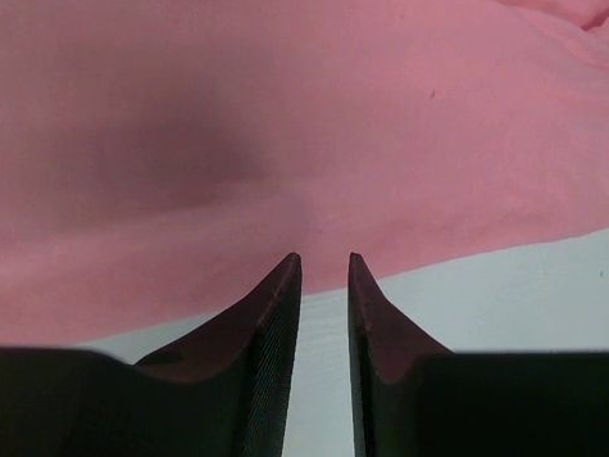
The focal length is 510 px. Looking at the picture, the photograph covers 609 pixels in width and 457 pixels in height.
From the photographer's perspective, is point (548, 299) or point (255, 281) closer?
point (255, 281)

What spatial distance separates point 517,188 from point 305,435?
0.158 m

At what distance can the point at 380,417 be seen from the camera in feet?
0.166

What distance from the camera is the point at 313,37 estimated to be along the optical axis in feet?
0.508

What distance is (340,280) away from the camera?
0.686 ft

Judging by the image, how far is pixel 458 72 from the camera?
0.187 metres

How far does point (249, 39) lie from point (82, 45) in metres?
0.044

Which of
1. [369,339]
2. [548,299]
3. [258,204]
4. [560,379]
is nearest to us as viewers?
[560,379]

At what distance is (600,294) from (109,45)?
340 millimetres

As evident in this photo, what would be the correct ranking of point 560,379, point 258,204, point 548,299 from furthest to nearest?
1. point 548,299
2. point 258,204
3. point 560,379

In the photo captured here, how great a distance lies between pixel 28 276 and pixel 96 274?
18 millimetres

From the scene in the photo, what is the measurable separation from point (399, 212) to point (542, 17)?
3.89 inches

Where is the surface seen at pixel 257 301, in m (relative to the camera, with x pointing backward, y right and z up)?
(-0.108, -0.010, -0.015)

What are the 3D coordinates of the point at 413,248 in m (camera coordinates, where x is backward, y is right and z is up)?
(-0.221, 0.048, -0.009)

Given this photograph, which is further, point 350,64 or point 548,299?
point 548,299

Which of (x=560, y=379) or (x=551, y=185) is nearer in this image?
(x=560, y=379)

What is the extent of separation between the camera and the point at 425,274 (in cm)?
23.4

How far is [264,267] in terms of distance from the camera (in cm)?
18.8

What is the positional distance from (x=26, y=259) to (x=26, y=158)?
3.0 centimetres

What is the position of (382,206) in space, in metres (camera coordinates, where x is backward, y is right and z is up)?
(-0.201, 0.032, 0.009)

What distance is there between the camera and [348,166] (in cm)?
18.4

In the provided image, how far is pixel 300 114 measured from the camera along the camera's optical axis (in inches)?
6.51

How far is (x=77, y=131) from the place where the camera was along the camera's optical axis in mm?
138
